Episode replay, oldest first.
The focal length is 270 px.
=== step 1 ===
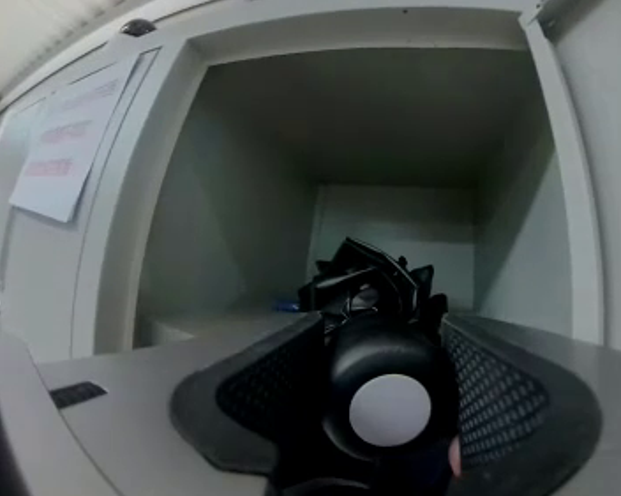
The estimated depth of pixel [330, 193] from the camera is 20.0 inches.
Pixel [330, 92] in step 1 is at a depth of 7.2 inches.
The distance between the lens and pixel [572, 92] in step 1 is 2.8 inches.
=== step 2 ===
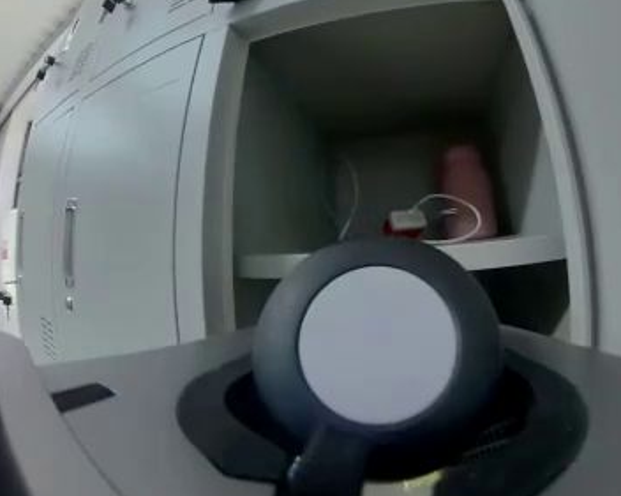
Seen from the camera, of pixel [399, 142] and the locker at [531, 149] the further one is pixel [399, 142].
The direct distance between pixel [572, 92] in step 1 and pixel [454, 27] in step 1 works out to 3.1 inches.
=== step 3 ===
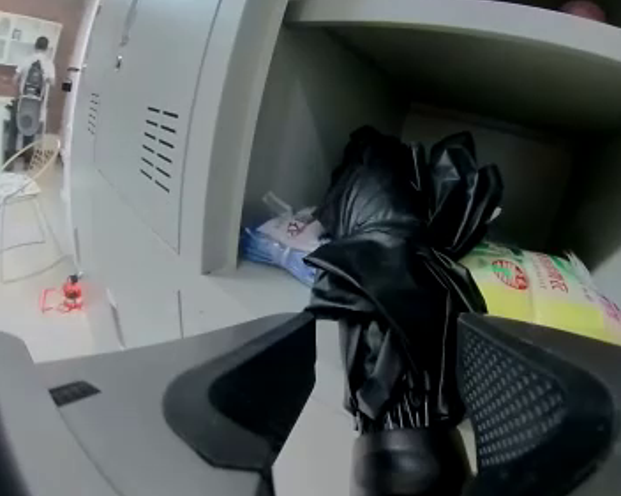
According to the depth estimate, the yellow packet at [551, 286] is 5.4 inches from the camera.
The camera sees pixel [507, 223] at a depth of 15.8 inches.
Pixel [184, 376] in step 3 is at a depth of 2.4 inches.
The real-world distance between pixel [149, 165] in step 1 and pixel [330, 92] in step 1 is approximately 5.4 inches.
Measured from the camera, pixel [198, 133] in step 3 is 6.4 inches away.
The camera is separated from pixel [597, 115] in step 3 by 5.9 inches.
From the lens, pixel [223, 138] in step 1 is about 9.0 inches away.
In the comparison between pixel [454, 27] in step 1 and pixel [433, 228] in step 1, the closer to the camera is pixel [454, 27] in step 1.
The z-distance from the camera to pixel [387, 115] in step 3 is 14.8 inches.
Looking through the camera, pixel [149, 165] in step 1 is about 6.5 inches away.
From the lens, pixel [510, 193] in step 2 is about 12.0 inches away.
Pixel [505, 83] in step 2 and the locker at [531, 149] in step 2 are 4.6 inches apart.
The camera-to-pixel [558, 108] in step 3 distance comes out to 7.2 inches.
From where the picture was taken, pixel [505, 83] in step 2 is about 9.7 inches away.
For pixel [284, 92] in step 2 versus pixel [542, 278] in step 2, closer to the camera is pixel [542, 278] in step 2.
